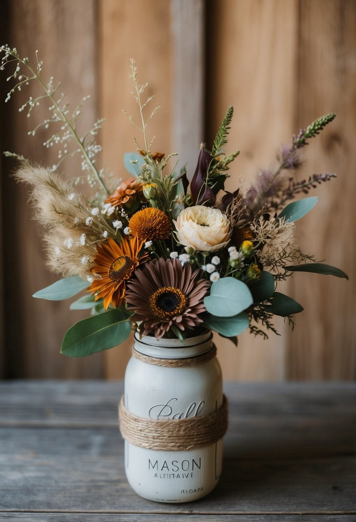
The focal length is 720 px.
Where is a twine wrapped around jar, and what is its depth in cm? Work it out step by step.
Location: (174, 427)
Endpoints: (121, 434), (227, 401)
Apparent size = sqrt((227 - 121)**2 + (434 - 401)**2) = 111 px
Real size ~ 11.2 cm
Depth = focal length * real size / apparent size = 720 * 11.2 / 111 = 72.6 cm
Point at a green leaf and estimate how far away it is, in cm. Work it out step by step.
Location: (96, 333)
Endpoints: (60, 350), (130, 316)
Apparent size = sqrt((130 - 60)**2 + (350 - 316)**2) = 78 px
Real size ~ 7.8 cm
Depth = focal length * real size / apparent size = 720 * 7.8 / 78 = 72.0 cm
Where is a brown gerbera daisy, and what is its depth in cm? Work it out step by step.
Location: (166, 296)
Endpoints: (129, 305), (208, 287)
Apparent size = sqrt((208 - 129)**2 + (305 - 287)**2) = 81 px
Real size ~ 7.8 cm
Depth = focal length * real size / apparent size = 720 * 7.8 / 81 = 69.3 cm
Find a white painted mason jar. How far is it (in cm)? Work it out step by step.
Location: (172, 405)
Endpoints: (172, 339), (172, 500)
Apparent size = 500 - 339 = 161 px
Real size ~ 16.4 cm
Depth = focal length * real size / apparent size = 720 * 16.4 / 161 = 73.3 cm
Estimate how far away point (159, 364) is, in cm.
71.9
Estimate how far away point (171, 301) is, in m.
0.69
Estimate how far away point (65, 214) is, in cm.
72.1
